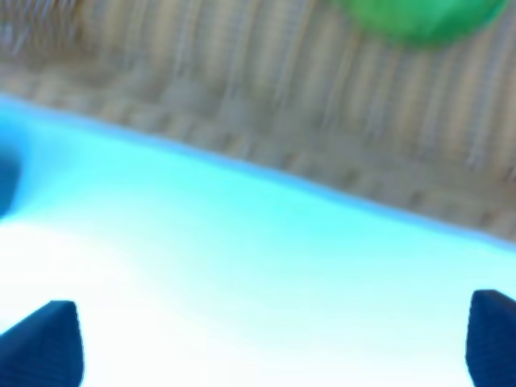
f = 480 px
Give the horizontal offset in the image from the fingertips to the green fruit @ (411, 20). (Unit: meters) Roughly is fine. 0.06 m right, roughly.
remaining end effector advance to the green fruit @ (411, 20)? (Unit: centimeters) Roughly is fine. 11 cm more.
